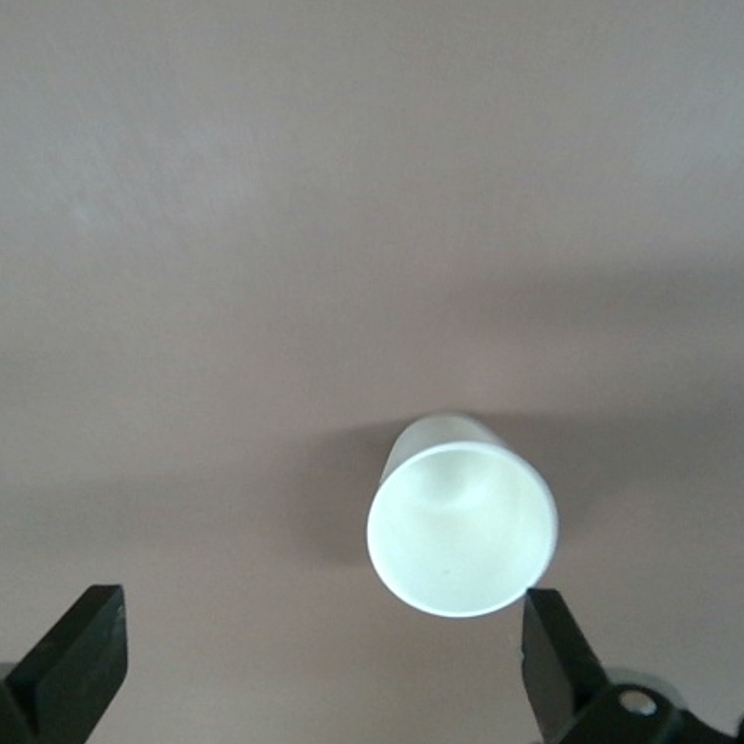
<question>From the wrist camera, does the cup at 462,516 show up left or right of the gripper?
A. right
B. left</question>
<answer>A.</answer>
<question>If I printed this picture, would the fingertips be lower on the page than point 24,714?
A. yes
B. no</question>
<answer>B.</answer>
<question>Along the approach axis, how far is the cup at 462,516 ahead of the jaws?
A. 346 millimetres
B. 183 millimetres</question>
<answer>B.</answer>
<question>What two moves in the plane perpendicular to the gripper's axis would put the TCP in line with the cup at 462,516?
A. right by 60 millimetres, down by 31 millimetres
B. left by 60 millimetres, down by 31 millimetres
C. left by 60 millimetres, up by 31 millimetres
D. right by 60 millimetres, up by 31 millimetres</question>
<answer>A.</answer>
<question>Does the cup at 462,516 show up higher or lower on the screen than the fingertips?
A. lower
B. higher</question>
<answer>B.</answer>
